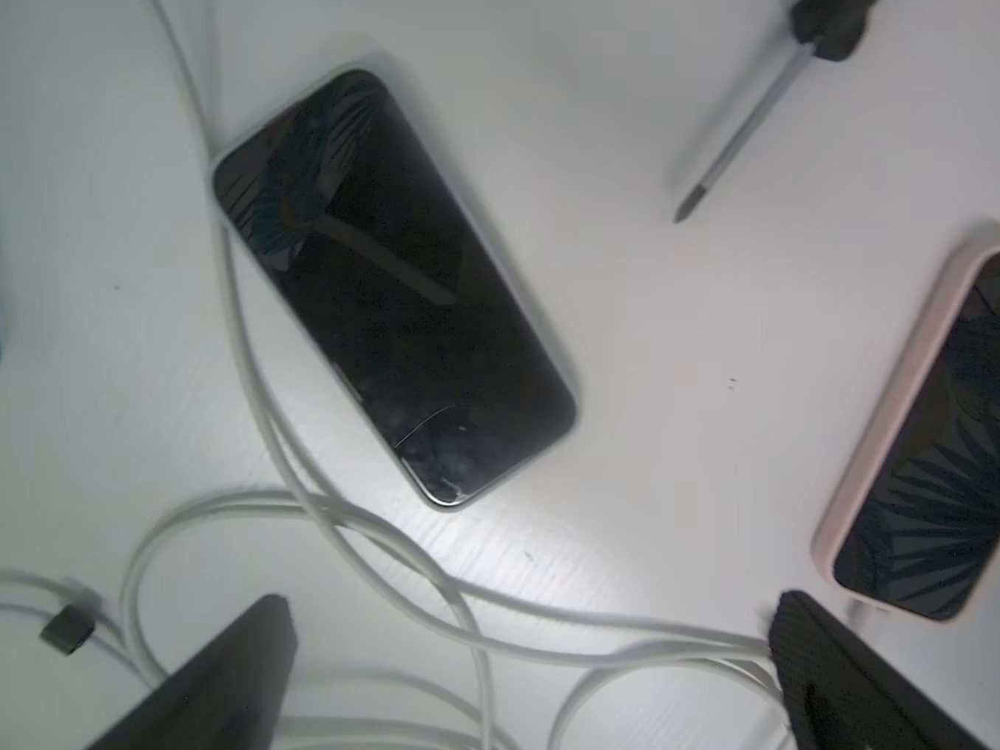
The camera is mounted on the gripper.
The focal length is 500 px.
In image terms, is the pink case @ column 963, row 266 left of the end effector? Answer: No.
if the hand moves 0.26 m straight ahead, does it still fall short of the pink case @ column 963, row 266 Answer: No.
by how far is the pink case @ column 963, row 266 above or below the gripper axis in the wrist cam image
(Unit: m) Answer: Up 0.019 m.
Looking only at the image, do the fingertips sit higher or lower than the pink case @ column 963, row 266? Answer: Lower.
